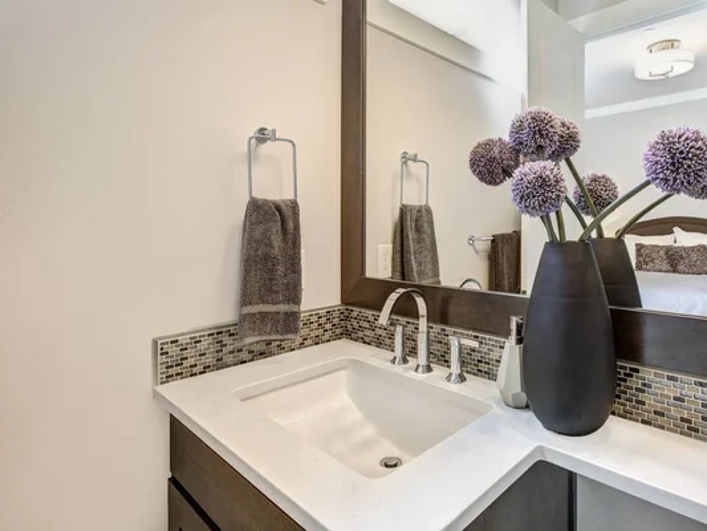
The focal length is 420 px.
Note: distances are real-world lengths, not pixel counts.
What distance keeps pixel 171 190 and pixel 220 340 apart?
1.30 ft

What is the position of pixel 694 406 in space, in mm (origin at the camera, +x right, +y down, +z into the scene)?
(590, 245, 713)

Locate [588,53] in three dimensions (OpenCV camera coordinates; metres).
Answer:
(0.52, -0.47, 0.93)

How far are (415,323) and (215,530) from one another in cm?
66

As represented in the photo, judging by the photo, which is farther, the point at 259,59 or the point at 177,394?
the point at 259,59

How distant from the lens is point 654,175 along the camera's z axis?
2.18ft

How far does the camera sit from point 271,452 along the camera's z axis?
0.71 metres

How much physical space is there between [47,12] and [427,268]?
1.03 meters

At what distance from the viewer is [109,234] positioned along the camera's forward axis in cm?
92

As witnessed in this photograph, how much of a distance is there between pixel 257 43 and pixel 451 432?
110 cm

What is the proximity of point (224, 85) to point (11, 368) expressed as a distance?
0.78m

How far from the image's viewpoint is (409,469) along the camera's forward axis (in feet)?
2.13

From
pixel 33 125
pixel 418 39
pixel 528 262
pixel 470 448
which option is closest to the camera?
pixel 470 448

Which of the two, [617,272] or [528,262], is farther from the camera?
[528,262]

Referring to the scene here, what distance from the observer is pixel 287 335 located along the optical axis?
117 centimetres

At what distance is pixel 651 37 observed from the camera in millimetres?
839

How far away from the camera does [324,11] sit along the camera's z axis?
130 centimetres

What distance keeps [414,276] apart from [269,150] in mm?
545

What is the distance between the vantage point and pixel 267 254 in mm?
1127

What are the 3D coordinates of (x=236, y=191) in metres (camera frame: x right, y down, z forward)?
(-0.31, -0.19, 1.12)

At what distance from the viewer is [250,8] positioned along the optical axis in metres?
1.13

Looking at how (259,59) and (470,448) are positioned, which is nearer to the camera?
(470,448)

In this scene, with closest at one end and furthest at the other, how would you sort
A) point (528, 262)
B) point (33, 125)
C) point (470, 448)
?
point (470, 448) → point (33, 125) → point (528, 262)
